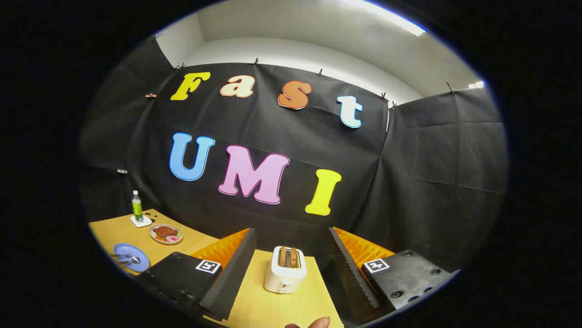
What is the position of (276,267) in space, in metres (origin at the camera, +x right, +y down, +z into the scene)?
(-0.060, 0.365, 0.386)

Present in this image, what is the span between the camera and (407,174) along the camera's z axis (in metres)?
0.714

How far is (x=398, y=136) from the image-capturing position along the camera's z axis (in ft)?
2.665

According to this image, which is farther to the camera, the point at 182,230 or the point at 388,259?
the point at 182,230

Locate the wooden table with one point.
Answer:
(273, 310)

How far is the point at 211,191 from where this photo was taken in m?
0.785

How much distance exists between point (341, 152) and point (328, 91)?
0.487 metres

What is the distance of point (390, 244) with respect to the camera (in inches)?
26.15

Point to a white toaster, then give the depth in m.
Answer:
(285, 269), 0.384 m

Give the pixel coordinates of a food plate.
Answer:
(166,234)

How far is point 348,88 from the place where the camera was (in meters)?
0.883

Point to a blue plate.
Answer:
(142, 261)

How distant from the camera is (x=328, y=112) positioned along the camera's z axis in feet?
2.806

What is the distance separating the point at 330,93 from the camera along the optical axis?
0.862 meters

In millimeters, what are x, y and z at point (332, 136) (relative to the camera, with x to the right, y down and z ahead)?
(230, -229, 863)

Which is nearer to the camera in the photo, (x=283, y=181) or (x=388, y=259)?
(x=388, y=259)

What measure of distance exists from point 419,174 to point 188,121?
4.865ft

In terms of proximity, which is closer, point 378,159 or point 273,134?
point 273,134

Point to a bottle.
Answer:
[137,206]

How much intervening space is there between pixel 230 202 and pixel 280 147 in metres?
0.464

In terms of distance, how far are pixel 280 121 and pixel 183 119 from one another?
67.7 centimetres

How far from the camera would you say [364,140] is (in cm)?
88.5
